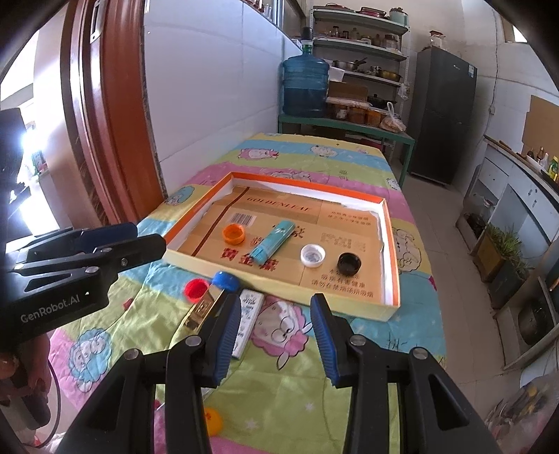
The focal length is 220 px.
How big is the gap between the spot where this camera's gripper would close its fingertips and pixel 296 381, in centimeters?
10.0

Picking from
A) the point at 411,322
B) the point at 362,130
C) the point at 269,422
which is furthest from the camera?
the point at 362,130

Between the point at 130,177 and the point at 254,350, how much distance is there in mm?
349

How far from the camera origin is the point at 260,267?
26.9 cm

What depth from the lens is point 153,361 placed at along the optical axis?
6.5cm

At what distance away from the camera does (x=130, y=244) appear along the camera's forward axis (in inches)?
4.40

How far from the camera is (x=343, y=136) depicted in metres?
1.712

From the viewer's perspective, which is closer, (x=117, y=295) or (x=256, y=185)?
(x=117, y=295)

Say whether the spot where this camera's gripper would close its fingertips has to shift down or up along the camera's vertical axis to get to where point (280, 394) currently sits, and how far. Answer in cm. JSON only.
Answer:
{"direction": "down", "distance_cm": 9.9}

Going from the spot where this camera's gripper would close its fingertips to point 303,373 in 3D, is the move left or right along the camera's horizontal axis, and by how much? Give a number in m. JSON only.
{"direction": "right", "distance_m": 0.023}

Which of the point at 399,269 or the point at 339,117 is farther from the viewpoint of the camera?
the point at 339,117

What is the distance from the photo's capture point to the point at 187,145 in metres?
0.432

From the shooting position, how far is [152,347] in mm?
182

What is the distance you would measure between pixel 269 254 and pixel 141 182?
0.286m

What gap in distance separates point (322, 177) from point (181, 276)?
369 mm

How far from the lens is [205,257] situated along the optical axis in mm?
279

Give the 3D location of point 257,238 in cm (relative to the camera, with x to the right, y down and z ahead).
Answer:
(-2.8, -0.7, 30.3)

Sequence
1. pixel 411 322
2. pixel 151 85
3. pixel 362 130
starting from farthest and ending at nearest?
1. pixel 362 130
2. pixel 151 85
3. pixel 411 322

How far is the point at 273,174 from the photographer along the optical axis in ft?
1.510

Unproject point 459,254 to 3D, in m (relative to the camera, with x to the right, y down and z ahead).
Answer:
(1.198, 0.070, 1.032)

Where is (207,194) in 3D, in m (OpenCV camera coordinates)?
(-0.118, -0.084, 0.344)

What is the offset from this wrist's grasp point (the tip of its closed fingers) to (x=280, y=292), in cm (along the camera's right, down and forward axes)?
(0.2, 1.5, 9.6)

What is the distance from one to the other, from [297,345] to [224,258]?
146 millimetres

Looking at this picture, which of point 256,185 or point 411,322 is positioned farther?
point 256,185

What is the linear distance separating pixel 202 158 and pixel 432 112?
2.163 m

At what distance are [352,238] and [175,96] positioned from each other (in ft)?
1.457

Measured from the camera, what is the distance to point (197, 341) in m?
0.076
